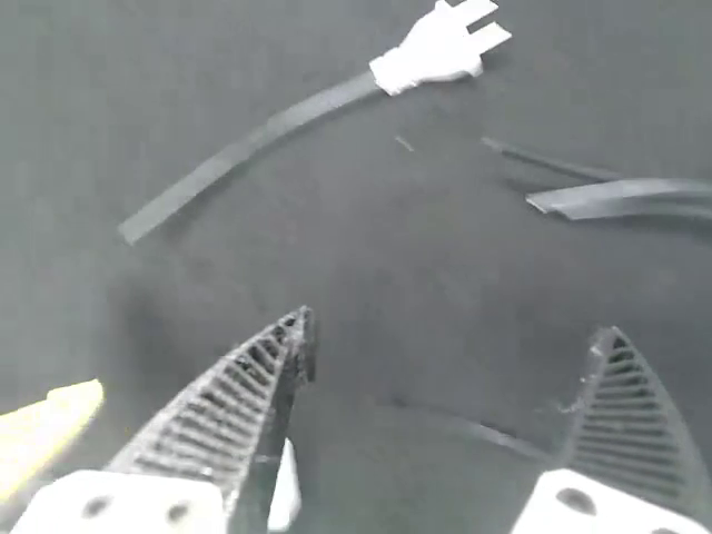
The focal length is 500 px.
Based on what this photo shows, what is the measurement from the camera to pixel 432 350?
0.669 ft

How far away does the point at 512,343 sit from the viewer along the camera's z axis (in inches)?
7.82

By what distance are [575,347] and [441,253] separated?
62mm

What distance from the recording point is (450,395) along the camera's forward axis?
0.661 feet

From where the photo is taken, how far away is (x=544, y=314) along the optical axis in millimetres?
197

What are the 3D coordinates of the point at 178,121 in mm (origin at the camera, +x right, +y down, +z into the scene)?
(-77, -62, 229)

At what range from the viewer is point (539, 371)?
7.72 inches

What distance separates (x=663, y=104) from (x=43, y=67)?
0.274 m

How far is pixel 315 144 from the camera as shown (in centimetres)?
21.7

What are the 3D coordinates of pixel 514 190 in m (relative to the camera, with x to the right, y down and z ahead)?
(0.066, -0.027, 0.202)

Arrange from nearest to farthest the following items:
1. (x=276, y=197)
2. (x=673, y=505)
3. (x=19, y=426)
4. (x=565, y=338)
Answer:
1. (x=673, y=505)
2. (x=19, y=426)
3. (x=565, y=338)
4. (x=276, y=197)

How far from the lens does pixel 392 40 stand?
0.214m

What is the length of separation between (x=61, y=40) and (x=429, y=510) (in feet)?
0.879

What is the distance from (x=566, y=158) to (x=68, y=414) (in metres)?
0.198

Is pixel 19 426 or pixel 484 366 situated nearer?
pixel 19 426

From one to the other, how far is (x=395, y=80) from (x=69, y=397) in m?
0.168

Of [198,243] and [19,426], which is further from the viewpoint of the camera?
[198,243]

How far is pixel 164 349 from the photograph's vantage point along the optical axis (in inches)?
8.79

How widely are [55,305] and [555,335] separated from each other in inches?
8.64

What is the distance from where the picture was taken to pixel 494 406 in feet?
0.650

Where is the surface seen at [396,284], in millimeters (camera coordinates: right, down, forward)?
(19, 10, 208)

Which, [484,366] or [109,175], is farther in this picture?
[109,175]

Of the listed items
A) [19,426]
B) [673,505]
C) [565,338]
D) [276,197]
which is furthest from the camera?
[276,197]
